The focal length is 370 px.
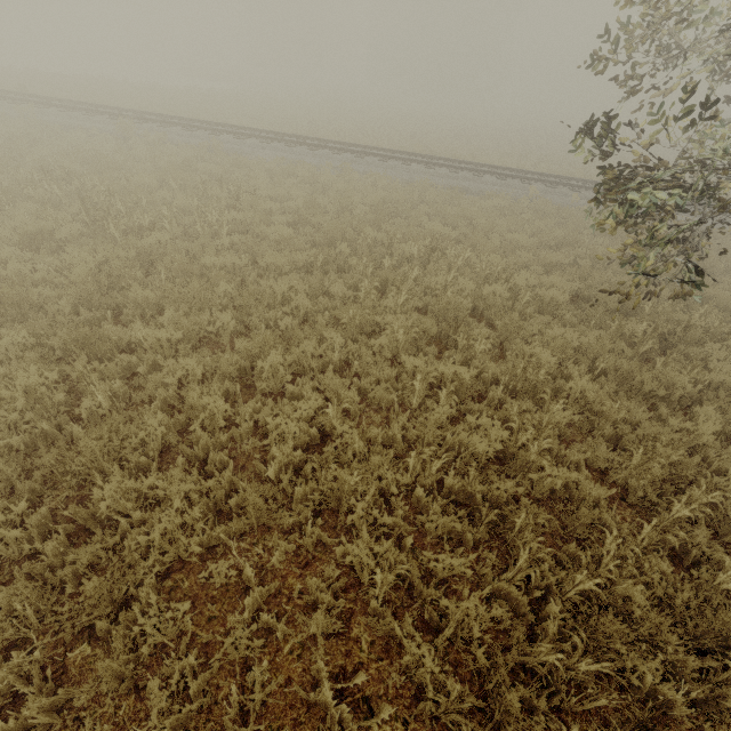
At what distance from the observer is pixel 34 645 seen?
298cm

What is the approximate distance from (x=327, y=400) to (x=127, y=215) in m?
7.08

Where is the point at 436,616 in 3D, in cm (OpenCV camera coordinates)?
(70, 247, 361)

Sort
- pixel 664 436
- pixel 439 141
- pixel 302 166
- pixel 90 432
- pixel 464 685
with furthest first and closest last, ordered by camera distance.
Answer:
pixel 439 141 → pixel 302 166 → pixel 664 436 → pixel 90 432 → pixel 464 685

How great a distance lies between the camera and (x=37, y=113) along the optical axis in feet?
55.3

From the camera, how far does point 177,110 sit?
73.2 ft

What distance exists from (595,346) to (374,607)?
237 inches

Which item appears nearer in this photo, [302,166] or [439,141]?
[302,166]

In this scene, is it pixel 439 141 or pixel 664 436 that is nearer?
pixel 664 436

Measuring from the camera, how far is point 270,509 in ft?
13.9

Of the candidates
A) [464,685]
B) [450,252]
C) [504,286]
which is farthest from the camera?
[450,252]

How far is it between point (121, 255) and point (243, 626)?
7.25 metres

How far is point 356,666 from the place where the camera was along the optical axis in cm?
324

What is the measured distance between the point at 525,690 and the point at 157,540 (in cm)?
338

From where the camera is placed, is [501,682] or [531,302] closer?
[501,682]

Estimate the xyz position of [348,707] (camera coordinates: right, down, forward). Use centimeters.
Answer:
(-14, 284, 303)

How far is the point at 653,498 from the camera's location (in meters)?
4.50

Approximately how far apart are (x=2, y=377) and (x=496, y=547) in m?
6.82

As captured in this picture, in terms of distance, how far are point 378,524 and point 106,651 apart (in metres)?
2.58

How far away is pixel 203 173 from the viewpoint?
13328mm
